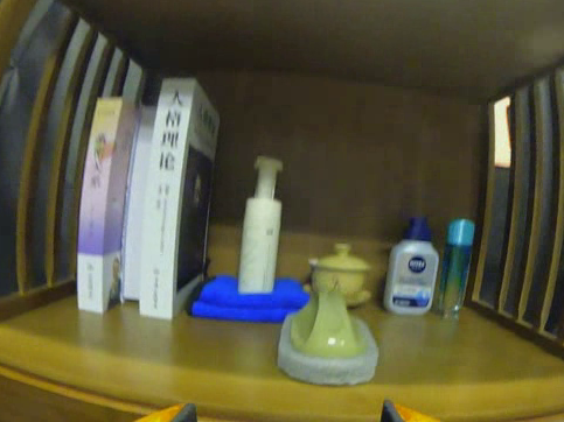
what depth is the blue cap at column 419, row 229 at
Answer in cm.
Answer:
45.1 centimeters.
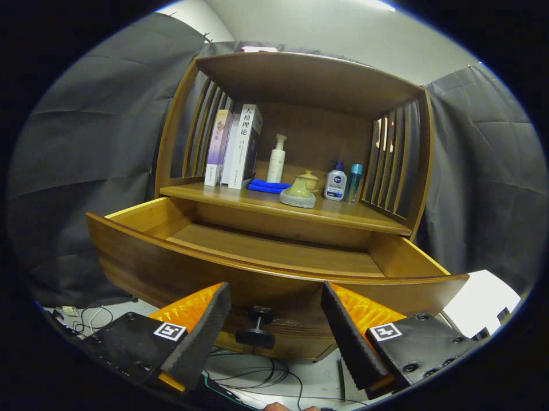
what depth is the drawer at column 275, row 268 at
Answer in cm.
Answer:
15.3 centimeters.
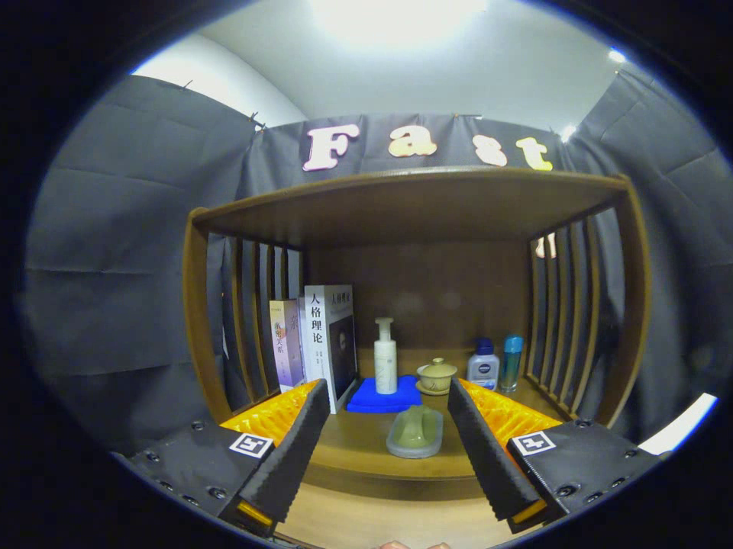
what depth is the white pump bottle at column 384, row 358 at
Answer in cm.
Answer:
44.4 centimeters.
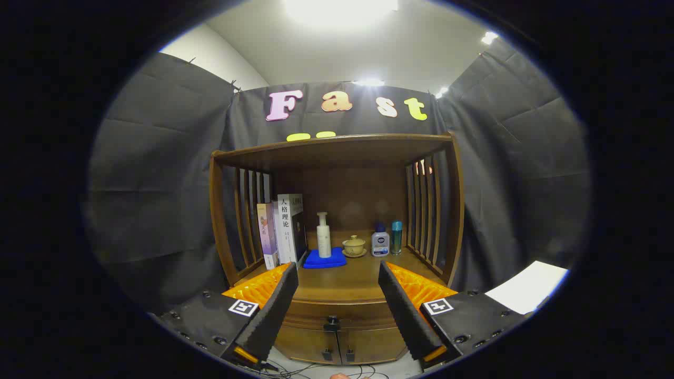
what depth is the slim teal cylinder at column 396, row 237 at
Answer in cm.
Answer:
56.0 centimeters.
